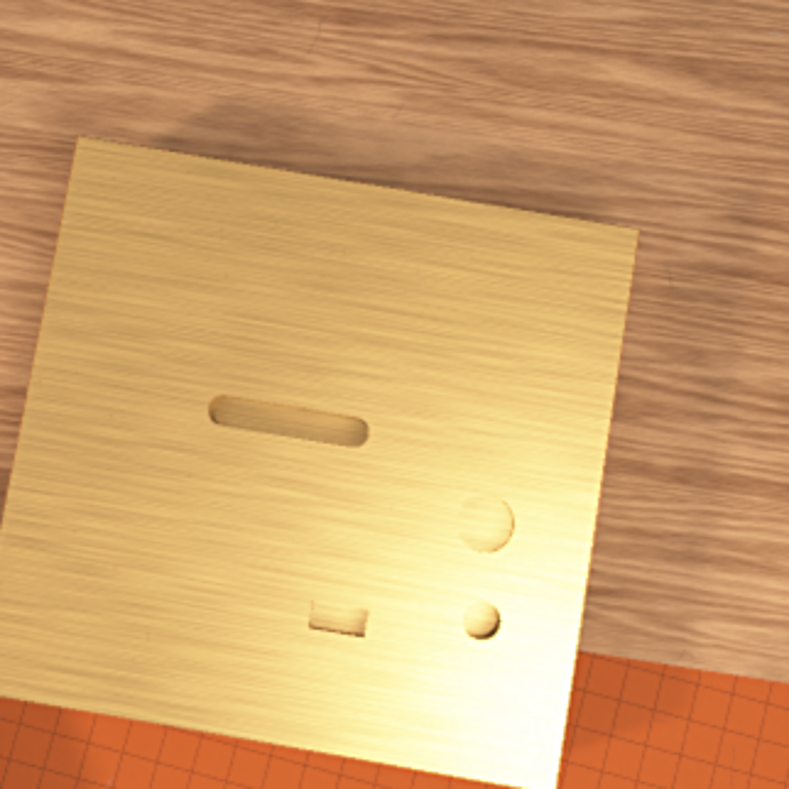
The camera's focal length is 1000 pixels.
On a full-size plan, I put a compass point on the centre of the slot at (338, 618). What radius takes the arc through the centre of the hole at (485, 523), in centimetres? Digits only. 5.6
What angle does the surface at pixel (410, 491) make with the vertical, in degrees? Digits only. 90
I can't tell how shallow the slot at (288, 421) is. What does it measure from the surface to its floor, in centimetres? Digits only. 1.3
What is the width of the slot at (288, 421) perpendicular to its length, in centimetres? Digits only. 1.0
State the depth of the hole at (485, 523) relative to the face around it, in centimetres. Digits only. 0.4
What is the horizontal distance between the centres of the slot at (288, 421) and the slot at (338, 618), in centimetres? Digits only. 6.5
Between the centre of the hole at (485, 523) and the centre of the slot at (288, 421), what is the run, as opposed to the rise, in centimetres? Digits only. 7.1
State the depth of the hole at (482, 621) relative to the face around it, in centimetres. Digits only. 1.1
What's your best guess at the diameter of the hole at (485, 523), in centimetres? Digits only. 1.9
